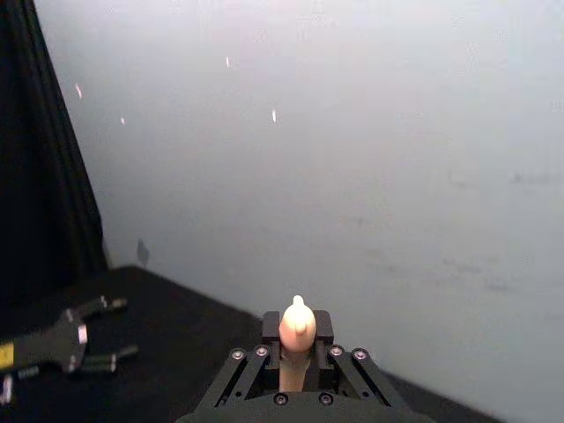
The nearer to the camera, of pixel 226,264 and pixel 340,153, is pixel 340,153.
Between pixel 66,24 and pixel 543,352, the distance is 1041 mm.
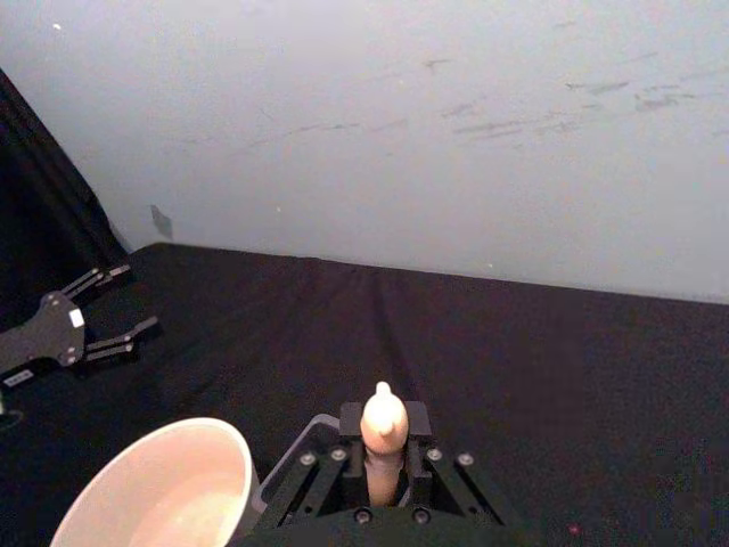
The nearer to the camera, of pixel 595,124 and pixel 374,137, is pixel 595,124.
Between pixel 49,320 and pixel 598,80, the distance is 467 mm.
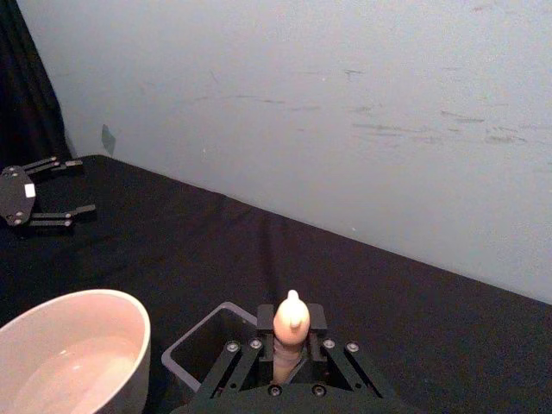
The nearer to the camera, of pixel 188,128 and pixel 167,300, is pixel 167,300.
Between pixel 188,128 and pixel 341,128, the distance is 296 mm.
